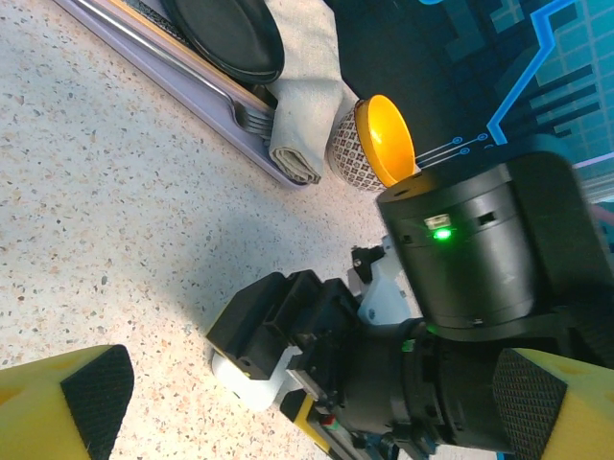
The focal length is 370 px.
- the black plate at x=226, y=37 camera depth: 35.0 centimeters
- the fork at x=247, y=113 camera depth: 35.3 centimeters
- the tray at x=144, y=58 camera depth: 28.1 centimeters
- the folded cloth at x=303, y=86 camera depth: 38.2 centimeters
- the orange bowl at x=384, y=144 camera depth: 48.0 centimeters
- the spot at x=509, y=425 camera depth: 8.5 centimeters
